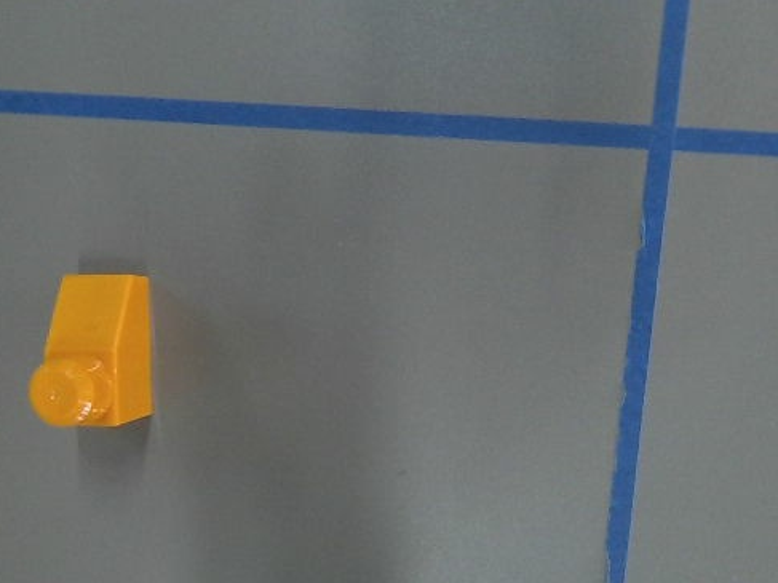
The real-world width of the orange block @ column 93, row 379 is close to 0.04 m.
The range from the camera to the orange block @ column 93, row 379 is 0.29 m.
